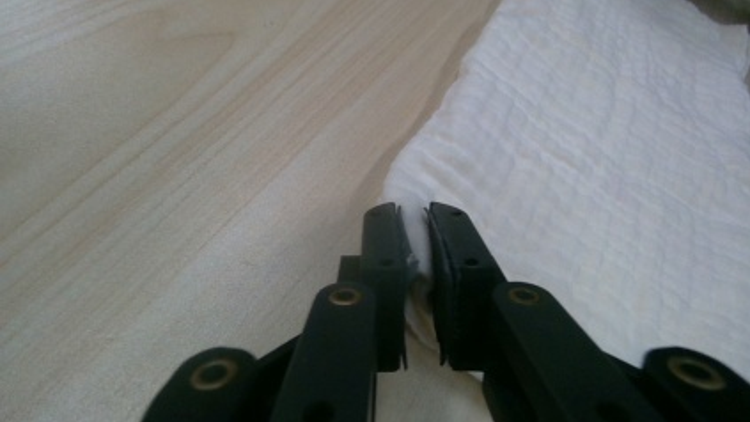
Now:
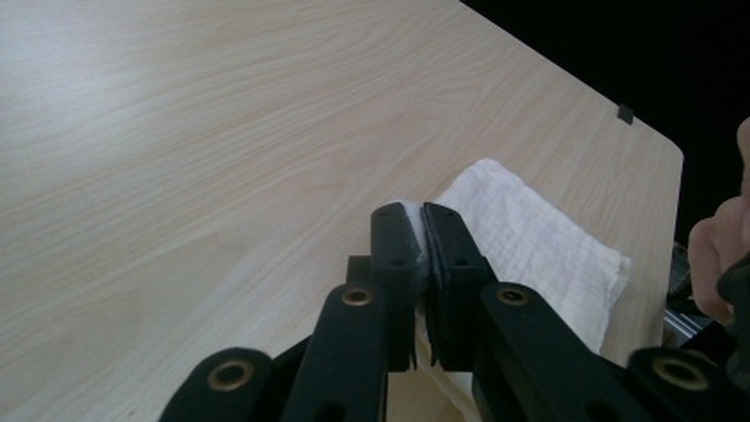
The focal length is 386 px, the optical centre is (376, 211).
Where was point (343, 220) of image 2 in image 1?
[232, 101]
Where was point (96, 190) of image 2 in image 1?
out of view
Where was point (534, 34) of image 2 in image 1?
out of view
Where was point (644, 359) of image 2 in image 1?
on the gripper
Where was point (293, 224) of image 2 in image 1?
[120, 115]
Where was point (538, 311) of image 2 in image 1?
on the gripper
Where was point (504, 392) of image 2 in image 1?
on the gripper
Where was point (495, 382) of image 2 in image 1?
on the gripper
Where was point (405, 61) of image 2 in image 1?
out of view
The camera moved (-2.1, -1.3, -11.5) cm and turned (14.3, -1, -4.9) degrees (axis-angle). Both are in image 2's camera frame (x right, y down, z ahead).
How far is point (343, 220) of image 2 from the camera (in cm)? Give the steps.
In image 1: (232, 101)
Lens distortion: small
Without the rotation = (232, 101) rotated by (-14.3, 1, 4.9) degrees = (251, 190)
Shift in x = 251 - 343 = -92 px
Pixels from centre = 251 - 376 = -125 px
Depth = (focal length · move right - pixels from centre · move ahead) / shift = (386 · (-2.1) - (-125) · (-11.5)) / (-92) = (-810.6 - 1437.5) / (-92) = -2248.1 / (-92) = 24.4 cm
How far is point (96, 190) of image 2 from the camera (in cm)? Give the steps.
In image 1: out of view, so can't triangulate
Depth ≈ 20.4 cm
